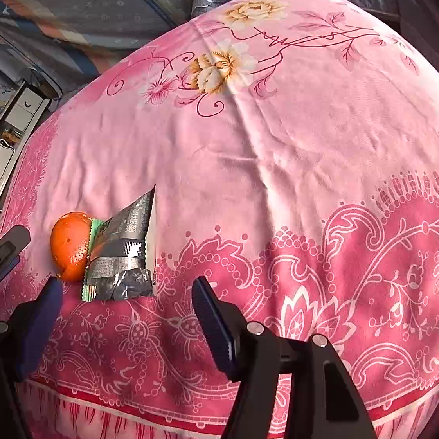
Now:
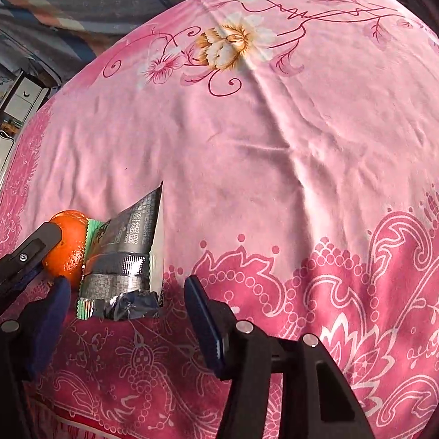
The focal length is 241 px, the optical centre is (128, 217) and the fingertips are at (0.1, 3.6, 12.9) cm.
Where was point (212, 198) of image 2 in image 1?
[196, 198]
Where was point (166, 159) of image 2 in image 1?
[160, 168]
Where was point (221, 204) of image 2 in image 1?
[203, 203]
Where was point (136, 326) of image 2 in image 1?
[133, 305]
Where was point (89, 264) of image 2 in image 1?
[95, 252]
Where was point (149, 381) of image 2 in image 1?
[144, 352]
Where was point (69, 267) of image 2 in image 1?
[75, 259]
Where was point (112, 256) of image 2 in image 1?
[115, 242]
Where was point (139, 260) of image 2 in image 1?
[137, 245]
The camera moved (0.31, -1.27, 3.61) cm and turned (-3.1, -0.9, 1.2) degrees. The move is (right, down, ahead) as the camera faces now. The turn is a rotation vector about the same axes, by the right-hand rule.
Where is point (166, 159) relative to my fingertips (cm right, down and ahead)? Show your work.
In image 1: (160, 168)
Lens distortion: small
With the camera's turn undone = (160, 168) rotated by (3.1, 0.9, -1.2) degrees = (163, 153)
Shift in y = 153 − 159 = -6 px, too small to triangulate
Depth by eye ≈ 16.6 cm
Right of the camera ≈ 2.7 cm
Down from the camera ≈ -4.2 cm
From the fingertips = (right, down, depth) − fingertips = (2.7, -4.2, 16.6) − (0.1, 3.6, 12.9) = (2.6, -7.8, 3.7) cm
Between the fingers? no
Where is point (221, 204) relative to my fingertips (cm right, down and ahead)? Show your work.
In image 1: (203, 203)
Lens distortion: small
With the camera's turn undone = (203, 203) rotated by (3.1, 0.9, -1.2) degrees = (207, 188)
Shift in y = 188 − 204 = -16 px
Pixels from centre = 188 − 217 = -29 px
Depth = (focal length × move down − pixels from centre × move ahead) / shift = (241 × (-1.27) − (-29) × 3.61) / (-16) = (-306.07 − (-104.69)) / (-16) = -201.38 / (-16) = 12.6 cm
Right of the camera ≈ 5.1 cm
Down from the camera ≈ -0.7 cm
From the fingertips = (right, down, depth) − fingertips = (5.1, -0.7, 12.6) − (0.1, 3.6, 12.9) = (5.0, -4.3, -0.3) cm
Between the fingers? no
